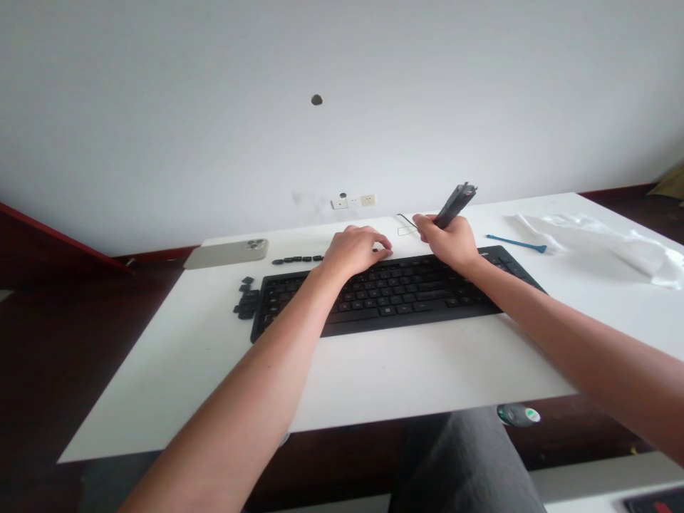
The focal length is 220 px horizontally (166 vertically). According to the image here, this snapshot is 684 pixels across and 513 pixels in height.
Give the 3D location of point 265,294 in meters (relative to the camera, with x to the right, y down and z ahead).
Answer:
(-0.124, 0.082, 0.378)

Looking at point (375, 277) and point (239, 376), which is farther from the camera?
point (375, 277)

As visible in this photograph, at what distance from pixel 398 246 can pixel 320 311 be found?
0.791ft

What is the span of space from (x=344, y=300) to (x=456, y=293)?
0.17 metres

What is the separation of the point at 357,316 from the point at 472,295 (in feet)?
0.56

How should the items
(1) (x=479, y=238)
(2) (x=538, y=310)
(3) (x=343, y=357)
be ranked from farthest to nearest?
(1) (x=479, y=238) > (3) (x=343, y=357) > (2) (x=538, y=310)

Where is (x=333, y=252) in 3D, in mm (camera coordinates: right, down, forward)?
(-12, -8, 344)

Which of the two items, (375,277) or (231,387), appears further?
(375,277)

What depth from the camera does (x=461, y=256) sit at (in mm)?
278

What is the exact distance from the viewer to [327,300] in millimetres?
293

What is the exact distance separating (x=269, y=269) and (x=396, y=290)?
25.3 centimetres

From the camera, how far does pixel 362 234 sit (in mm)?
355

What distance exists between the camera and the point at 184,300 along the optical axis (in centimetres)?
41.1

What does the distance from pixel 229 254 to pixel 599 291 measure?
0.66m

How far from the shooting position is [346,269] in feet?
1.04

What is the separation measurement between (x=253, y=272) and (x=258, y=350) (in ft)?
0.74

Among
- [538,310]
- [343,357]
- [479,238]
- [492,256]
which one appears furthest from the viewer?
[479,238]

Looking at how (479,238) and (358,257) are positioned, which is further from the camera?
(479,238)

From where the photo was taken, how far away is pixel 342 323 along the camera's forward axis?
0.32m

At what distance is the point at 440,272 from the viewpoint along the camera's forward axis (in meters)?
0.34

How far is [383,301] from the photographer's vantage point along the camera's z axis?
319 mm

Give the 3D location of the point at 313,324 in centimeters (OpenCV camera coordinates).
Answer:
(-3.4, 10.9, 27.4)

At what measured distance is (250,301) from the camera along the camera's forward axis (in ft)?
1.23
